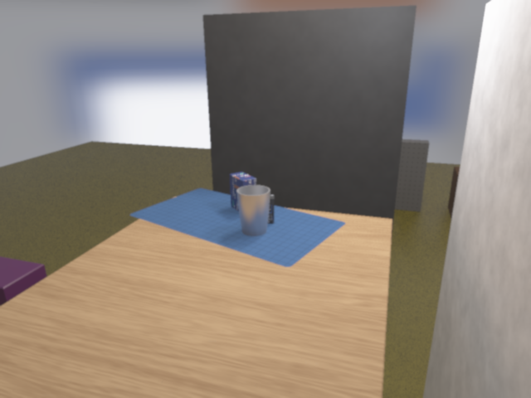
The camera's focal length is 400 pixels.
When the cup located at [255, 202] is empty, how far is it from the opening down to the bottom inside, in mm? 113
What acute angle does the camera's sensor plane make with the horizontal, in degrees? 70
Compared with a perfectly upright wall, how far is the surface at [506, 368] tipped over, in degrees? 0
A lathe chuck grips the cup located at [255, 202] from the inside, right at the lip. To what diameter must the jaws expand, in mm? 81
